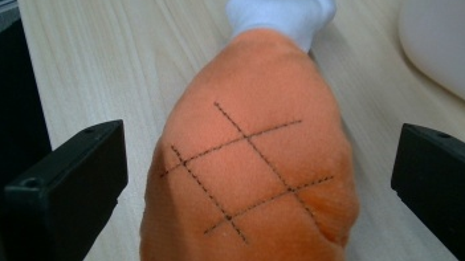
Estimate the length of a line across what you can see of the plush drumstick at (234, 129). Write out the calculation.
Physical size ~ 6.3 cm
Edge pixels: (163, 129), (342, 129)
Size in the image = 342 - 163 = 179 px
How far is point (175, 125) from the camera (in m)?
0.10
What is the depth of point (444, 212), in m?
0.07
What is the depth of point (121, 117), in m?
0.15
